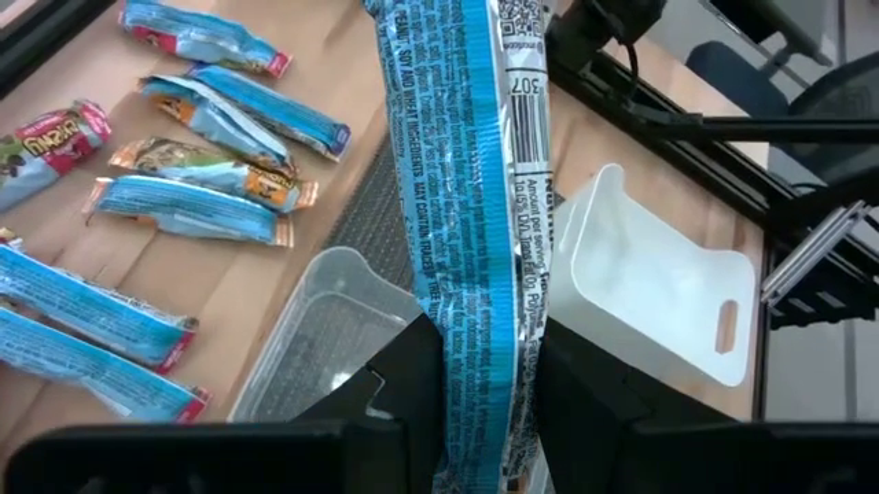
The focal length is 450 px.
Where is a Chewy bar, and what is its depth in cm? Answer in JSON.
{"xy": [151, 335], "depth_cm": 27.9}
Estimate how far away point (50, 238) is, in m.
0.29
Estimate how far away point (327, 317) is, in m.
0.34
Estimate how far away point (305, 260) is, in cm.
34.8
